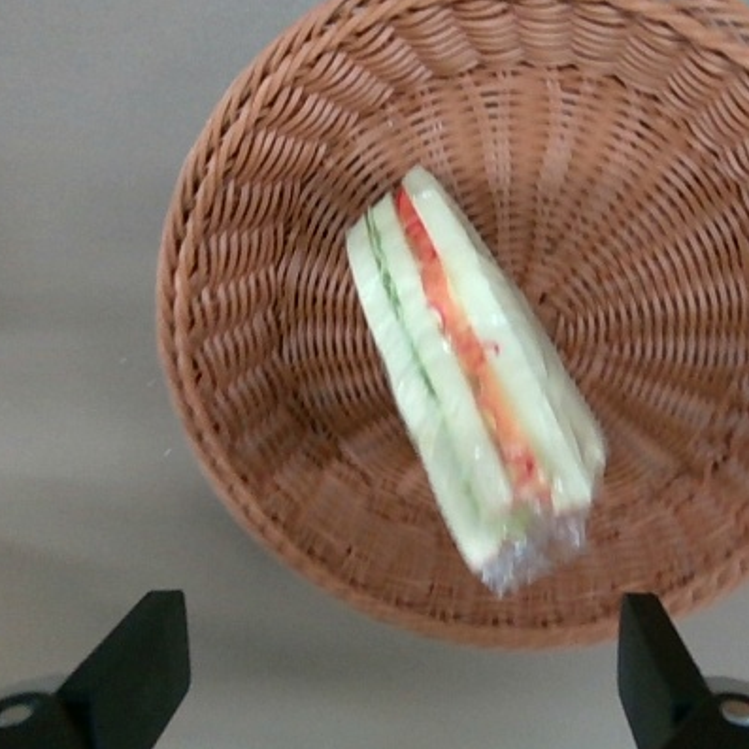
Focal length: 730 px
jaws-to-sandwich translation (centimetres): 1 to the right / 3 up / 9 forward
left or right from the gripper to the round reddish-brown wicker basket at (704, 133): right
depth reading for the round reddish-brown wicker basket (centimetres): 29
